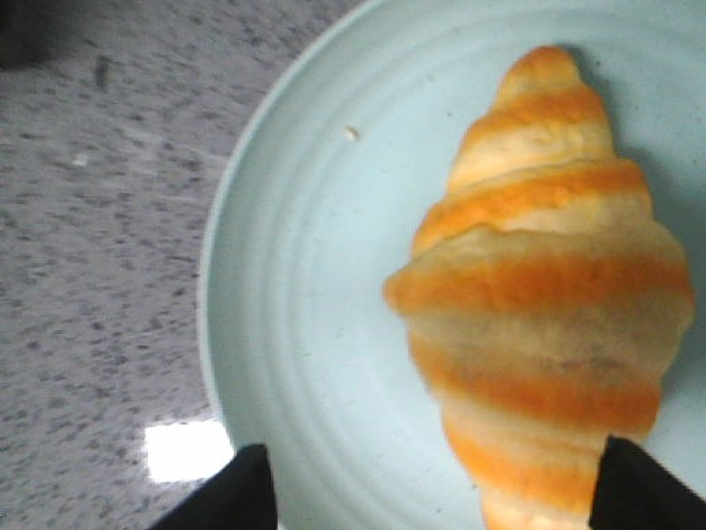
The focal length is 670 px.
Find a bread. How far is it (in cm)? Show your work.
Location: (542, 293)
Endpoints: (425, 380), (686, 267)
Size in the image = sqrt((686 - 425)^2 + (380 - 267)^2) = 284 px
Physical size: about 7.4 cm
Distance = focal length * physical size / size in the image = 670 * 7.4 / 284 = 17.5 cm
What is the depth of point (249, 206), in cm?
20.5
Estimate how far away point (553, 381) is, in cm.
16.6
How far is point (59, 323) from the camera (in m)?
0.237
